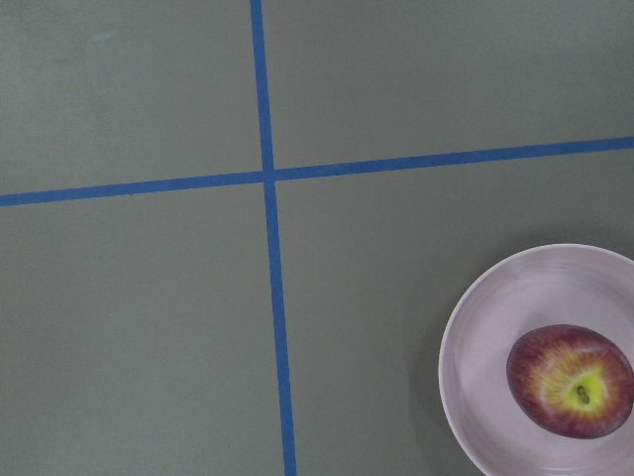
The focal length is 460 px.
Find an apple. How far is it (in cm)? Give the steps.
Pixel: (572, 381)
Edges: (570, 325), (570, 437)
Size in pixels = 437 − 325 = 112 px
True size ≈ 7.5 cm
Distance from the camera = focal length × true size ÷ size in pixels = 460 × 7.5 ÷ 112 = 30.8 cm
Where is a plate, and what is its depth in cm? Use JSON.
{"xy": [485, 338], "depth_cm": 37.7}
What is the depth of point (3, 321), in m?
0.41
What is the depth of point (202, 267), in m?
0.40
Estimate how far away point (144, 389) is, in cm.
39.6
